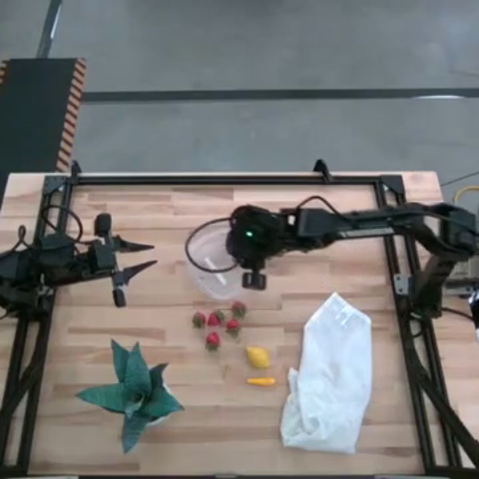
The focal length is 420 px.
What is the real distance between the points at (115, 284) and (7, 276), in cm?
19.4
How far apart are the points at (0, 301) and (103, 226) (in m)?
0.286
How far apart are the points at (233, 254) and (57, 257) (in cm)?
34.3
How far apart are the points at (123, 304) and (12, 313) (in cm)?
29.0
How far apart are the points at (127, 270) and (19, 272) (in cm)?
19.6
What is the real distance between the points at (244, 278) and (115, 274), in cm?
27.0
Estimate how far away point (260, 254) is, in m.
0.903
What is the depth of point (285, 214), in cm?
81.8
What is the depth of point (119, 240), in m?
0.830
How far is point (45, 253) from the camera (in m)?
0.732
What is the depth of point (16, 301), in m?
0.889
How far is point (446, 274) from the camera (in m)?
0.802
